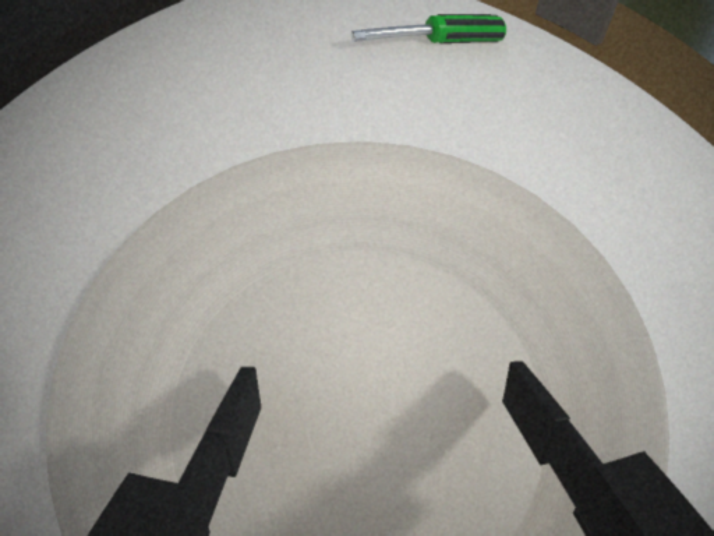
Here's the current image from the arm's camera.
<question>distance from camera to the screwdriver near (445, 30)? Use a full sentence.</question>
<answer>The camera is separated from the screwdriver near (445, 30) by 260 mm.</answer>
<question>Depth estimate for the spot at (95, 164), please. Use a full sentence.</question>
<answer>The estimated depth of the spot at (95, 164) from the camera is 207 mm.</answer>
<question>Estimate how far from the lens the plate near (352, 349) is. Use a full sentence.</question>
<answer>Along the camera's viewing axis, the plate near (352, 349) is 142 mm out.</answer>
<question>camera to the spot at (352, 247) distance pls
Tell me briefly.</question>
<answer>The scene depth at the spot at (352, 247) is 164 mm.</answer>
<question>Distance from the spot at (352, 247) to the plate near (352, 349)? Use a full sentence.</question>
<answer>Between the plate near (352, 349) and the spot at (352, 247), the distance is 47 mm.</answer>
<question>Of the spot at (176, 356) and the spot at (67, 275), which has the smaller depth? Use a full sentence.</question>
<answer>The nearer to the camera, of the spot at (176, 356) and the spot at (67, 275), is the spot at (176, 356).</answer>
<question>When you look at this picture and think about how far things are from the camera, which would you say is nearer, the spot at (42, 57) or the spot at (25, 214)? Use a full sentence.</question>
<answer>When the spot at (42, 57) and the spot at (25, 214) are compared by distance to the camera, the closer is the spot at (25, 214).</answer>
